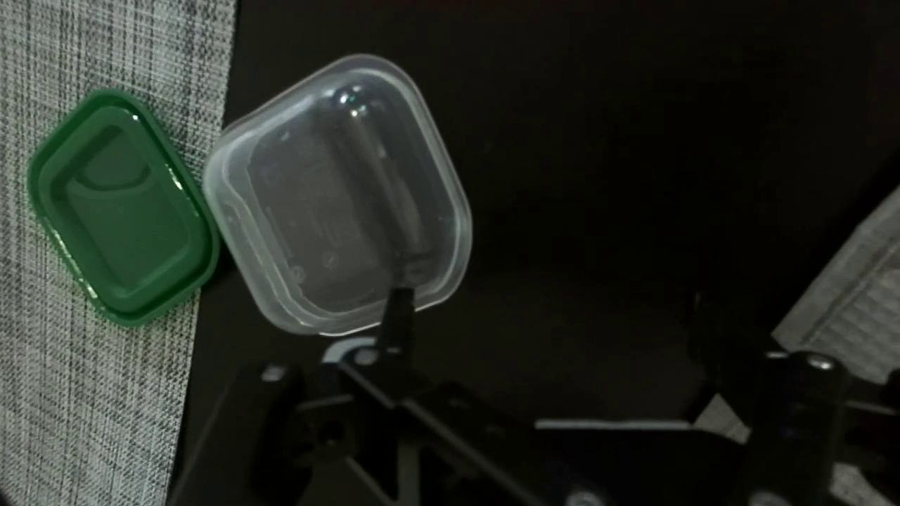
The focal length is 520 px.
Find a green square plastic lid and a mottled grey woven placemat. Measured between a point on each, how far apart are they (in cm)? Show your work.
Green square plastic lid: pixel (117, 201), depth ≈ 22.9 cm
Mottled grey woven placemat: pixel (92, 373), depth ≈ 27.1 cm
Difference in the image plane ≈ 9.5 cm
Depth difference = 27.1 − 22.9 = 4.2 cm
Total distance = √(difference in the image plane² + depth difference²) = √(9.5² + 4.2²) = 10.4 cm
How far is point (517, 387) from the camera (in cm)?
19.3
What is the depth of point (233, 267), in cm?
22.3
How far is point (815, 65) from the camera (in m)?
0.140
